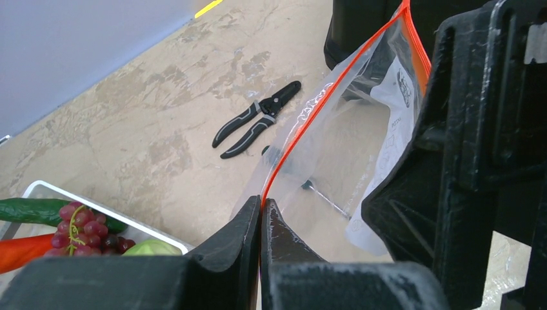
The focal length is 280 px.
So is the carrot seen at (21, 250) left of the fingers, or right of them? Answer: left
